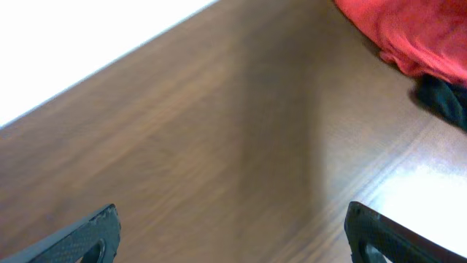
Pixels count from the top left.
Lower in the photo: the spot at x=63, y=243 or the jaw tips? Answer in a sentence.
In the photo, the spot at x=63, y=243 appears lower than the jaw tips.
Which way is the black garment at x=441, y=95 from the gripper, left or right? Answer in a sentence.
To reach the black garment, the hand has to go right.
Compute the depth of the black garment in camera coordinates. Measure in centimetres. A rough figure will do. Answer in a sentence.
The camera is separated from the black garment by 36 centimeters.
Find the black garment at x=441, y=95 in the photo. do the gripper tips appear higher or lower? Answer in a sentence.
The gripper tips are lower in the photo.
